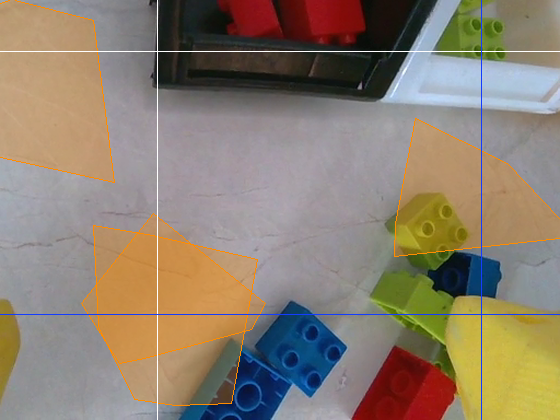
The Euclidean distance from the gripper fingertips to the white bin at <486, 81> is twenty-one centimetres.
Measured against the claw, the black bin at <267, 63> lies right.
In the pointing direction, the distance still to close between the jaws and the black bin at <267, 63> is thirteen centimetres.
